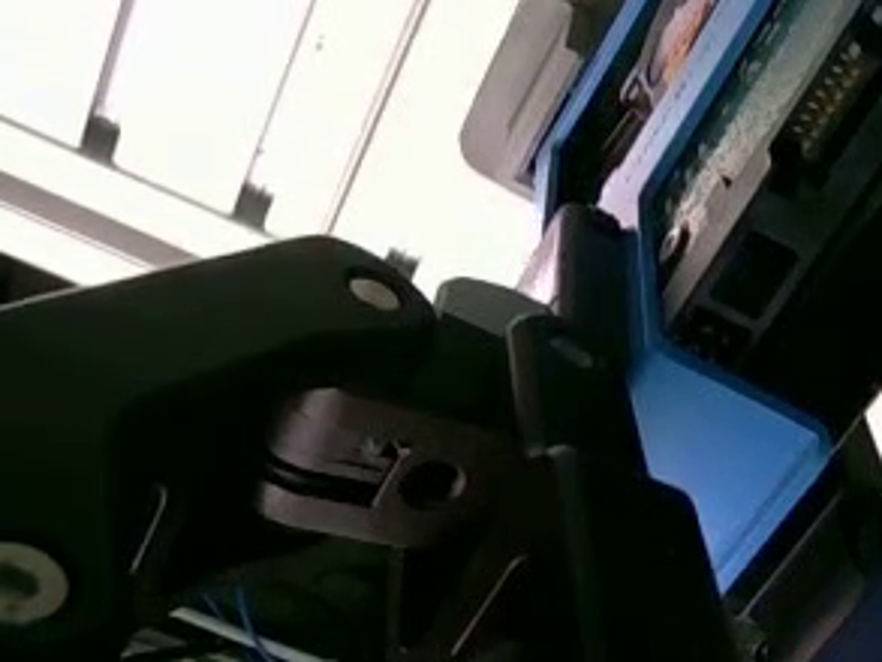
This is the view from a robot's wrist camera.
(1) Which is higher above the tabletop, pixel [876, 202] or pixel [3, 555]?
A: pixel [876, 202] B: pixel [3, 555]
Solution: B: pixel [3, 555]
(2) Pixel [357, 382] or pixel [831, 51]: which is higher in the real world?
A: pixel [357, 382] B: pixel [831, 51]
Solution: A: pixel [357, 382]
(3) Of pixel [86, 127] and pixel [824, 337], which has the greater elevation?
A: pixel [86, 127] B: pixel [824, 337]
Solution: B: pixel [824, 337]
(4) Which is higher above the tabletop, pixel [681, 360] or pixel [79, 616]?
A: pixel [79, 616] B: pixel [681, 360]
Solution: A: pixel [79, 616]
